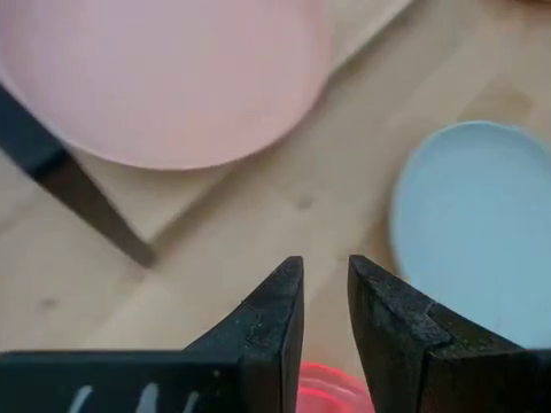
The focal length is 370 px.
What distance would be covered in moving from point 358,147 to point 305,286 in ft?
0.400

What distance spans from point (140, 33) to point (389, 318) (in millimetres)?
244

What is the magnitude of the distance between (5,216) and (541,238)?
0.412m

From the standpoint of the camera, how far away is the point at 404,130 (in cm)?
31.6

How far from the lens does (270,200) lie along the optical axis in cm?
27.9

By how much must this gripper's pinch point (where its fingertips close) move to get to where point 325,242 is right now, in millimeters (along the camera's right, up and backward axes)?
(22, -7, -169)

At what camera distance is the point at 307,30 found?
0.888ft

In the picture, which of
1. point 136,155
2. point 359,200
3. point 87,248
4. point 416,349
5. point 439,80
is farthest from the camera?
point 439,80

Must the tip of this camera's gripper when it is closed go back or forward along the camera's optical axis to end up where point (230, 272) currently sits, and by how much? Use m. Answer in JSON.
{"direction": "forward", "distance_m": 0.151}

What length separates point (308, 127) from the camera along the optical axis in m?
0.301

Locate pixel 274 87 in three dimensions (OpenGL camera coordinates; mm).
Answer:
(0, 80, -253)

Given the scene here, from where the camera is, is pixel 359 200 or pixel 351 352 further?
pixel 359 200

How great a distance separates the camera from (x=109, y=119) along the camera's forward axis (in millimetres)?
225

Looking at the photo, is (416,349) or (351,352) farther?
(351,352)

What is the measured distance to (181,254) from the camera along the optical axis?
10.15 inches

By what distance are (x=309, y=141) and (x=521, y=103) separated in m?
0.224

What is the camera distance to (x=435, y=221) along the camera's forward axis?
0.295 meters

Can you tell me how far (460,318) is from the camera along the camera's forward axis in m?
0.065

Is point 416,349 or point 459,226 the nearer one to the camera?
point 416,349

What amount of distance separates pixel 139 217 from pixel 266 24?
0.527 ft

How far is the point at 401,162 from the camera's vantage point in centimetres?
30.7

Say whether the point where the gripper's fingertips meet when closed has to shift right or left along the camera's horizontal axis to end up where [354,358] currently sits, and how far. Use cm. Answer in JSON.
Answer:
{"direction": "right", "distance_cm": 4.0}

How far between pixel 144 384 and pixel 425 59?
37.6 cm

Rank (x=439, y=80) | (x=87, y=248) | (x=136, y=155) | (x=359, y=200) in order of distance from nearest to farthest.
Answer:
(x=136, y=155)
(x=87, y=248)
(x=359, y=200)
(x=439, y=80)

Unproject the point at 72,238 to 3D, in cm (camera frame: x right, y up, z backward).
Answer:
(-13.2, -2.1, -24.9)

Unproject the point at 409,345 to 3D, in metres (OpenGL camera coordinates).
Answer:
(0.023, -0.024, -0.062)

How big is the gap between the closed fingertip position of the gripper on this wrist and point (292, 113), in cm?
15.8
